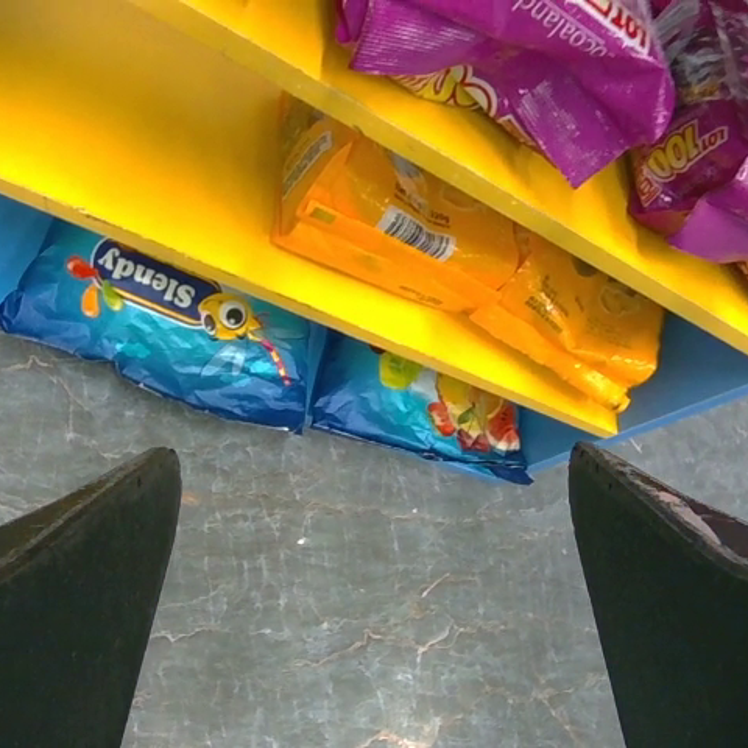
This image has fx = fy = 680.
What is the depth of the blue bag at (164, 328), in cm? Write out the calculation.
Real span: about 18.6 cm
Opposite edges: (25, 273), (307, 385)
Span in pixels = sqrt((307 - 25)^2 + (385 - 273)^2) = 303 px
Depth = focal length * real span / span in pixels = 680 * 18.6 / 303 = 41.7 cm
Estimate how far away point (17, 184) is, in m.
0.307
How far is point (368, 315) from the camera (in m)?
0.394
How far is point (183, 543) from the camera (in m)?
0.428
